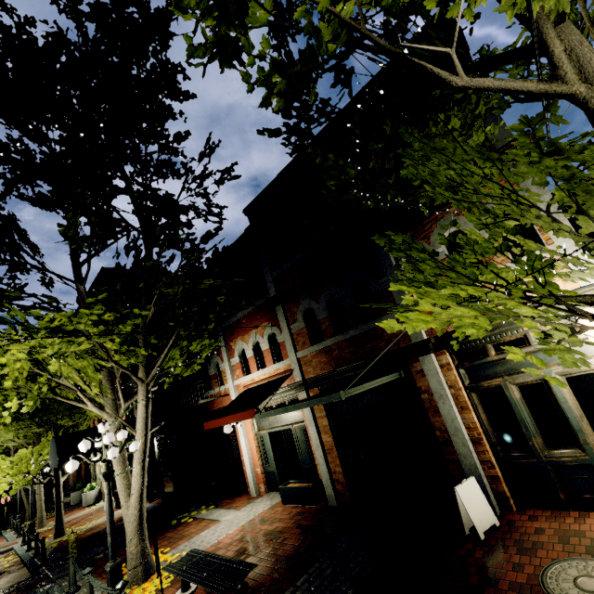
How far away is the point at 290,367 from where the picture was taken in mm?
10266

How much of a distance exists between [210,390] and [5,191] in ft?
33.8

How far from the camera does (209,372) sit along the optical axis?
13758mm

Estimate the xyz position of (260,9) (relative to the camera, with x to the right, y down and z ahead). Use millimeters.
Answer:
(-254, -1987, 2055)

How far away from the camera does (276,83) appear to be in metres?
2.22

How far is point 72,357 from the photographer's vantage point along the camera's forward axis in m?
6.98

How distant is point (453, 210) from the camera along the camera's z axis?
6352mm

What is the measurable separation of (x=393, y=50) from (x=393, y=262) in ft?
17.5

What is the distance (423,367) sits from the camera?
6520 millimetres

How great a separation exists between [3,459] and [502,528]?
1900cm

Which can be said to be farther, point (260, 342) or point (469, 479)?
point (260, 342)

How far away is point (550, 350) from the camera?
1590mm

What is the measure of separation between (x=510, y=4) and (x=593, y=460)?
6.50 meters

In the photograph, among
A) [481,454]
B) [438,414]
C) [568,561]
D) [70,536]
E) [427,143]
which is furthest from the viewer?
[70,536]

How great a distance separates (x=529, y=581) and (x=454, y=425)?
2428 millimetres

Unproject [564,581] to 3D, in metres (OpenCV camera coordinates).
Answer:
(3.34, 3.55, 3.70)

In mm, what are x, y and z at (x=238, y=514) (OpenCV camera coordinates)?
(-1902, 7025, 9586)

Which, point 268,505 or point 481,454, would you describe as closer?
point 481,454

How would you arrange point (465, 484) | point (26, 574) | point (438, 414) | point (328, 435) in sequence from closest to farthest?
point (465, 484) → point (438, 414) → point (328, 435) → point (26, 574)

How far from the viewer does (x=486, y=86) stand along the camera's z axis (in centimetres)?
230

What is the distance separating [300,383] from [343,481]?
2818 mm

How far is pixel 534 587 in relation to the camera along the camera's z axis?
151 inches

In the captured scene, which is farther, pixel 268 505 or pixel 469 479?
pixel 268 505
